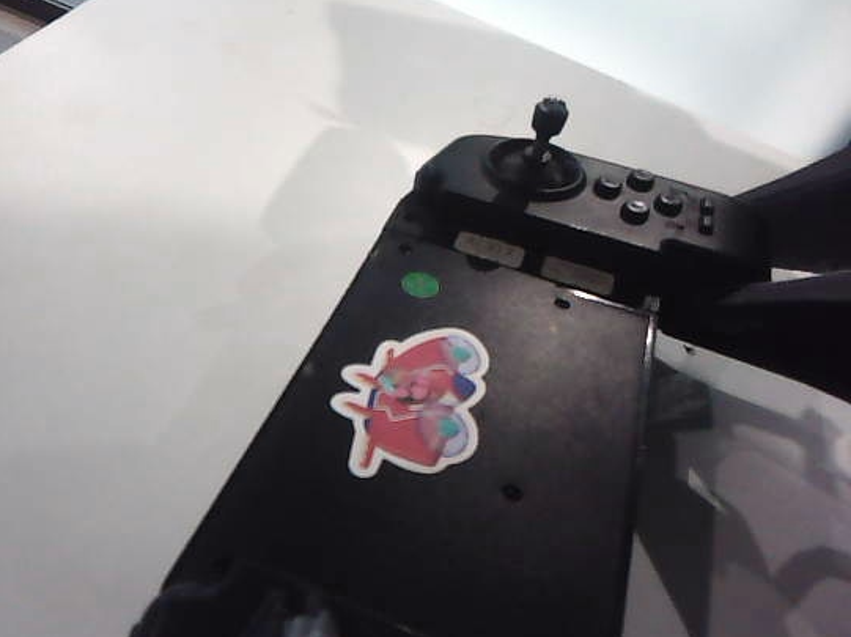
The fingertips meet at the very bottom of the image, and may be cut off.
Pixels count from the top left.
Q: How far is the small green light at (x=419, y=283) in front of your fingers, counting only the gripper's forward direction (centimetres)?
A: 11.5 cm from the fingertips.
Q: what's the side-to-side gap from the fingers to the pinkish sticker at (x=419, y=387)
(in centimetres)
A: Just about 2.2 cm to the right.
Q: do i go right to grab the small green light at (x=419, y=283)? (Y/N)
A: Y
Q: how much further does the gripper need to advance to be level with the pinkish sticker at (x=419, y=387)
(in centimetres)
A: Close to 7.9 cm.
